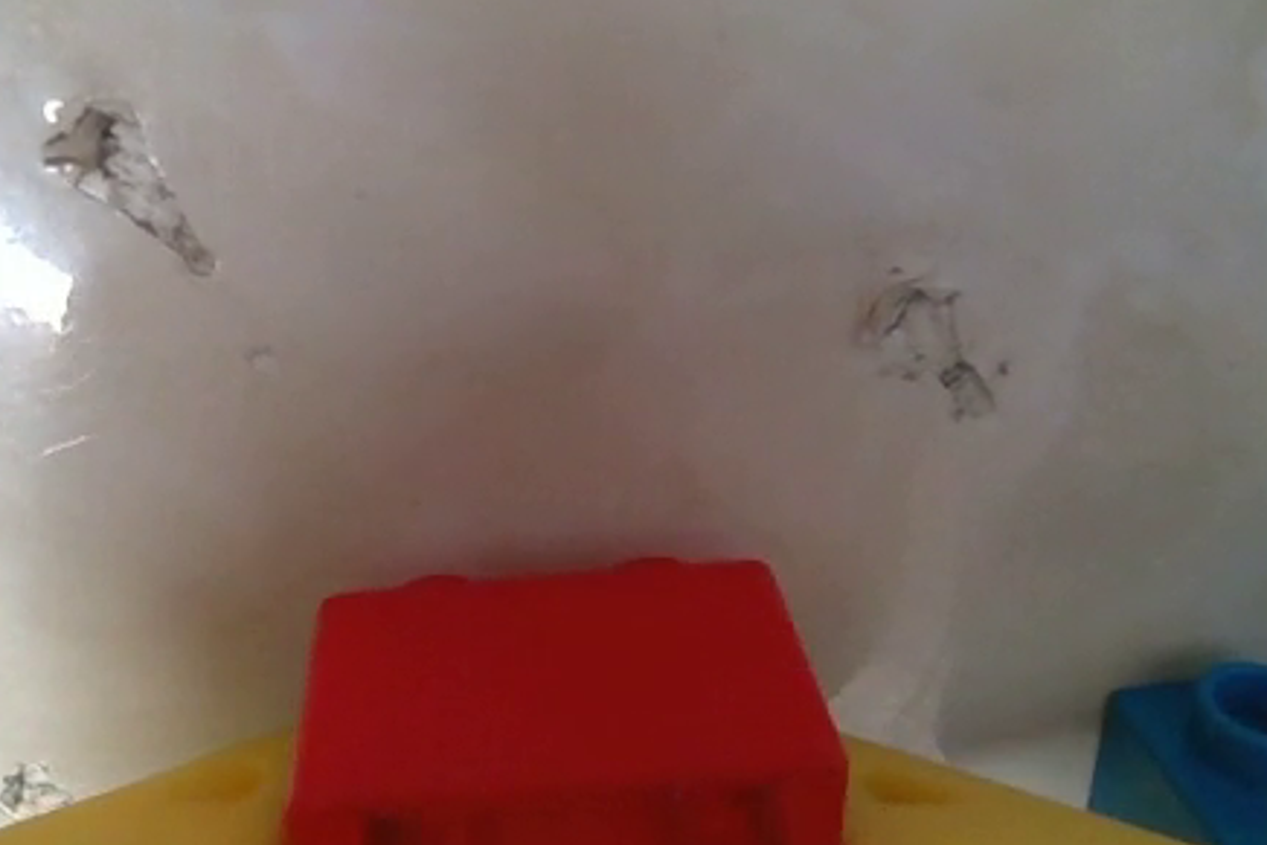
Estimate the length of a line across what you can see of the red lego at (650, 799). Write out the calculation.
Physical span ≈ 3.3 cm
Edges: (292, 799), (844, 799)
Span in the image = 844 − 292 = 552 px
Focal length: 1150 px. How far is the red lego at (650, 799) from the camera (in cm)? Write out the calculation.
Depth = focal length × physical span ÷ span in the image = 1150 × 3.3 ÷ 552 = 6.9 cm
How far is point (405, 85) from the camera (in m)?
0.07
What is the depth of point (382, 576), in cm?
8.5
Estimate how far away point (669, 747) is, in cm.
6.8
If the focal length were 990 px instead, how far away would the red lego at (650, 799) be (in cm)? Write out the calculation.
Depth = focal length × physical span ÷ span in the image = 990 × 3.3 ÷ 552 = 5.9 cm
